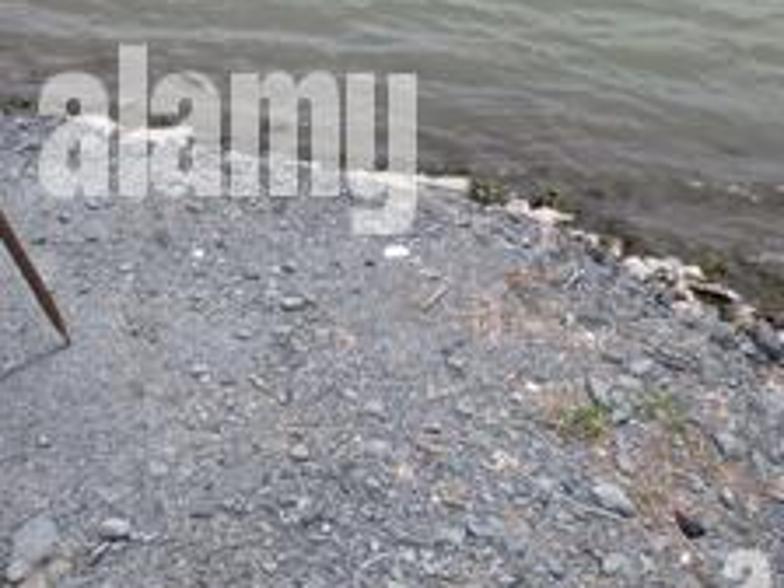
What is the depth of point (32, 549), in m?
5.109
